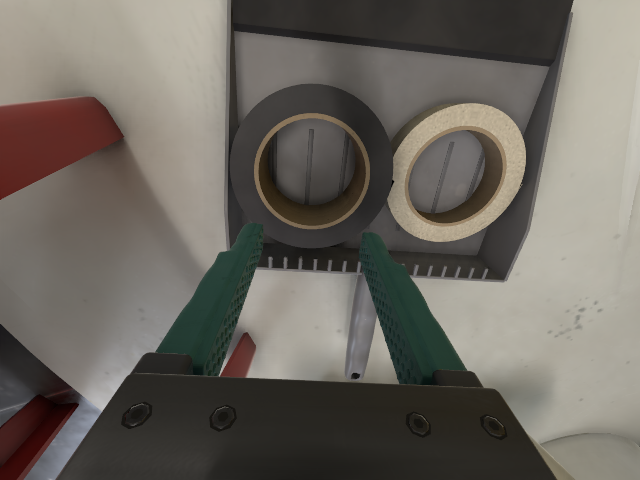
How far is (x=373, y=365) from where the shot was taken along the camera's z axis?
35.8cm

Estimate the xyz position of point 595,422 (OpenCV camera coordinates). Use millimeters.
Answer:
(431, 285, 433)

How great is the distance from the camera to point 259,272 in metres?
0.290

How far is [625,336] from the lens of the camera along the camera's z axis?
13.86 inches

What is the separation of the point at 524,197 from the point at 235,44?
0.839 feet

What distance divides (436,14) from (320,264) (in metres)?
0.205

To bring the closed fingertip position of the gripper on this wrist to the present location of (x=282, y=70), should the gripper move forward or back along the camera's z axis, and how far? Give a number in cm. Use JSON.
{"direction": "forward", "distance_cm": 4.0}

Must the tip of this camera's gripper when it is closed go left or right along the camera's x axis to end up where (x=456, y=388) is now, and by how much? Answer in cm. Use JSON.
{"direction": "right", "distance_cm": 3.5}

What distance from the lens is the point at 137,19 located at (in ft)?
0.640

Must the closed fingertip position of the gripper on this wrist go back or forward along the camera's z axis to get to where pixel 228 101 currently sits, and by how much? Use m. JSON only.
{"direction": "forward", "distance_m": 0.027}

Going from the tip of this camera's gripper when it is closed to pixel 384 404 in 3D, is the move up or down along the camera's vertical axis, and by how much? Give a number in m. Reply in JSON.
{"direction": "down", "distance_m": 0.033}

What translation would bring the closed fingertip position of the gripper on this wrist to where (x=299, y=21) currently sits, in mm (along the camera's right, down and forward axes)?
(-10, -153, 25)

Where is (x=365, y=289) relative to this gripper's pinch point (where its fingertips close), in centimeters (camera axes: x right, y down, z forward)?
(4.4, 4.3, 7.1)

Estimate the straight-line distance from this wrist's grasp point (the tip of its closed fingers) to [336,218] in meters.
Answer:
0.052

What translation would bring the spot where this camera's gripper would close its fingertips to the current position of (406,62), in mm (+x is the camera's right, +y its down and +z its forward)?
(70, -134, 40)

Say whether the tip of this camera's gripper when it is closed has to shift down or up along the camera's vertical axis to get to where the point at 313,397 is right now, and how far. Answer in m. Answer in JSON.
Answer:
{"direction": "down", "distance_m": 0.032}

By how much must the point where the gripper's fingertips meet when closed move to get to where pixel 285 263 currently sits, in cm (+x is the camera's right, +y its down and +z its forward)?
(-2.4, 1.9, 6.2)

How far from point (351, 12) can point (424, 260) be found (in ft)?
0.685

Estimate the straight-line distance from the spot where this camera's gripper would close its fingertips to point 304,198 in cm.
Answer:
9.3

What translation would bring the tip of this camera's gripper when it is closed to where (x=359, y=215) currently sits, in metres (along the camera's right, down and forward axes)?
(0.035, -0.019, 0.042)
